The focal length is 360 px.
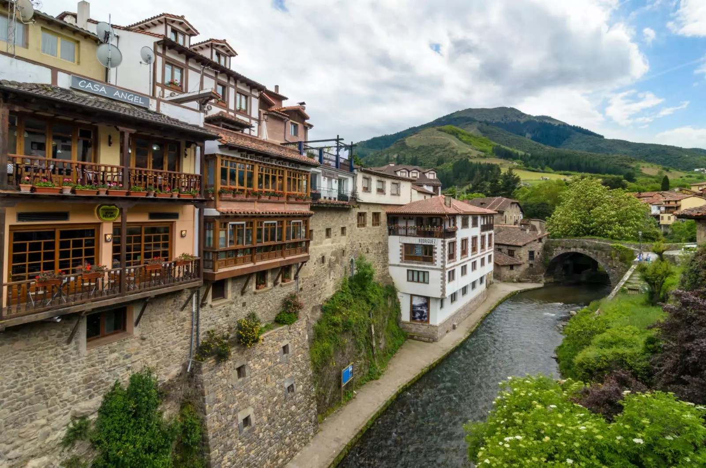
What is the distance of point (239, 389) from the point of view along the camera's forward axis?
49.6 feet

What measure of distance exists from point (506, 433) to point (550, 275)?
51636mm

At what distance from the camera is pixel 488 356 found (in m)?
28.5

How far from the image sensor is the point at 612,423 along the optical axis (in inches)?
391

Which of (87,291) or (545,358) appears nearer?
(87,291)

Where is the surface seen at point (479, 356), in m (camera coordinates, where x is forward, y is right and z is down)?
(28.53, 9.97, 9.62)

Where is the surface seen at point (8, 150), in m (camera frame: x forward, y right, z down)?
(9.73, -9.22, -2.23)

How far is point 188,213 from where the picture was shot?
14.1 meters

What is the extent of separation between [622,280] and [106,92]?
147 feet

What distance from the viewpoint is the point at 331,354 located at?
20.6m

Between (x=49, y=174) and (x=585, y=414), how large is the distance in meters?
16.3

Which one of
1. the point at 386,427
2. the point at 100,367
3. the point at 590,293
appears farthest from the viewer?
the point at 590,293

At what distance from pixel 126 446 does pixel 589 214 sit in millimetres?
62818

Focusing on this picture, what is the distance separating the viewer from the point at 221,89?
80.0 feet

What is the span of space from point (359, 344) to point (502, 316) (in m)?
21.3

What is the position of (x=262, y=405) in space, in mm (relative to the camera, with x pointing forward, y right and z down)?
(15906, -3971, 7488)

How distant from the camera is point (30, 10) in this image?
11820mm

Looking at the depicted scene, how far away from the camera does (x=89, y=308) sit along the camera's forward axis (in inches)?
402

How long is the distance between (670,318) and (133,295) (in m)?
19.8

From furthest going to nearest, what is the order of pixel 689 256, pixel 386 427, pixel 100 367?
pixel 689 256
pixel 386 427
pixel 100 367

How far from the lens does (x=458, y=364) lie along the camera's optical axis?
1069 inches

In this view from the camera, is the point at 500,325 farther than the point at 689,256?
Yes

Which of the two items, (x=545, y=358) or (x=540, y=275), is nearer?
(x=545, y=358)
